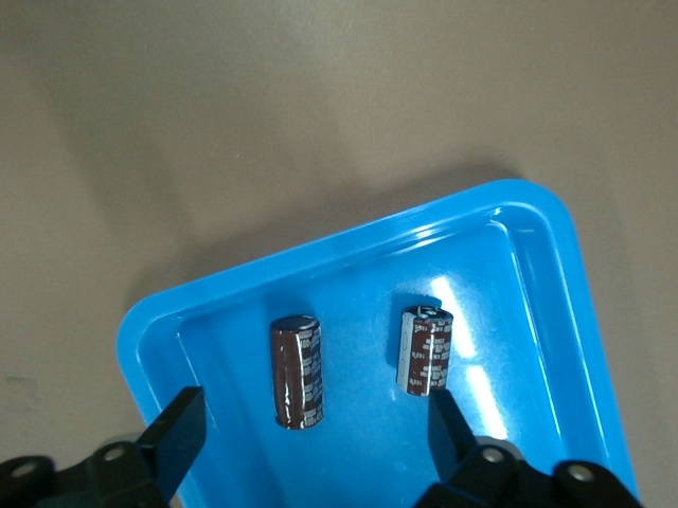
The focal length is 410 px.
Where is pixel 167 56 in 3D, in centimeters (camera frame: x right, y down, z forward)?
(-9.9, -11.5, 23.2)

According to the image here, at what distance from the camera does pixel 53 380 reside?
0.885ft

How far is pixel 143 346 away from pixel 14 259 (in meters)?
0.107

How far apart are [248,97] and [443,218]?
0.427 feet

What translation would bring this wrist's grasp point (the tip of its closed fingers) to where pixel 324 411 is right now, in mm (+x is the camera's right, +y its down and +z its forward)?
(-1, 37, 102)

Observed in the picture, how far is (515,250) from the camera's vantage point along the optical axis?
0.796ft

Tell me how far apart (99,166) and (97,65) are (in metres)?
0.057

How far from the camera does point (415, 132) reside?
0.778 feet

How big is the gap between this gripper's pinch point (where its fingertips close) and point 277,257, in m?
0.086

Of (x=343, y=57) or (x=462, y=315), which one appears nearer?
(x=343, y=57)

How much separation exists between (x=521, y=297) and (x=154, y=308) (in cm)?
21.4

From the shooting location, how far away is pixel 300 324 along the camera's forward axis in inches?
9.29

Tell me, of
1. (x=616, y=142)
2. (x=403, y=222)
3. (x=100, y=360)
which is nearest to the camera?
(x=403, y=222)

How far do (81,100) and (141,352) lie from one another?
151mm

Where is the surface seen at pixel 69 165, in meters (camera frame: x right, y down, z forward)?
(-0.164, -0.056, 0.244)

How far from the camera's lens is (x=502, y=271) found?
0.810 ft

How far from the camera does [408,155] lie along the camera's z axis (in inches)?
9.42

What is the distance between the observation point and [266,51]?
0.230 meters

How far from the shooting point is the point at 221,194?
245 millimetres

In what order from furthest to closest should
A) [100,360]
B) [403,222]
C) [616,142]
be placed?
[100,360] → [616,142] → [403,222]

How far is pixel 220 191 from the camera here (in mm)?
245

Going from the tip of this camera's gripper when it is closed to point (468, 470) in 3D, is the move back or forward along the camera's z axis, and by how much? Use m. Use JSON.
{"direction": "back", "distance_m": 0.064}

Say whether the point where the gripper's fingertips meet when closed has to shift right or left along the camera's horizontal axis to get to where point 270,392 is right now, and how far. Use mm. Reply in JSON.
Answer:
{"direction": "left", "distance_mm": 36}

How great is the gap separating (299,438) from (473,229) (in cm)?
17.5

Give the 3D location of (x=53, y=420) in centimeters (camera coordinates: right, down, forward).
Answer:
(-19.5, 11.0, 27.5)
